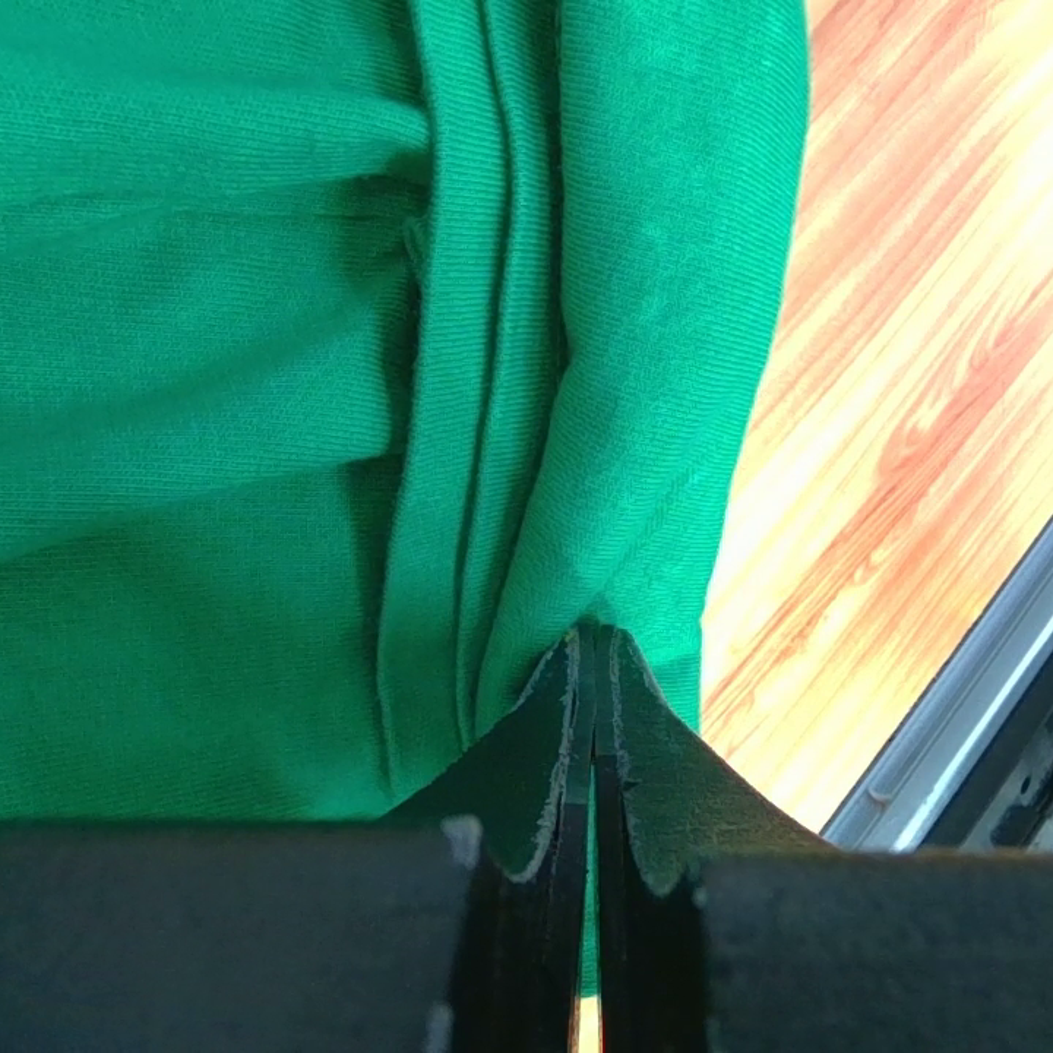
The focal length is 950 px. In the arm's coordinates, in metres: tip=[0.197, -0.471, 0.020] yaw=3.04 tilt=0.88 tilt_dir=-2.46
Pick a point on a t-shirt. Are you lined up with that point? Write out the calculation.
T-shirt: pixel (89, 395)
Where the gripper would land if lowered straight down: (558, 639)
Gap right in the image ≈ -0.066 m
Gap up in the image ≈ 0.048 m
Image right, in the arm's axes = (cos(yaw), sin(yaw)) = (cos(3.04), sin(3.04)) = (-0.995, 0.101)
Image up, in the arm's axes = (-sin(yaw), cos(yaw)) = (-0.101, -0.995)
Move = gap right * image right + gap up * image up = -0.066 * (-0.995, 0.101) + 0.048 * (-0.101, -0.995) = (0.061, -0.054) m
Target = tip + move = (0.197, -0.471) + (0.061, -0.054) = (0.258, -0.525) m
Distance to move = sqrt(0.061^2 + (-0.054)^2) = 0.081 m
Lined up (within 0.02 m)? 0.081 >= 0.02, so no
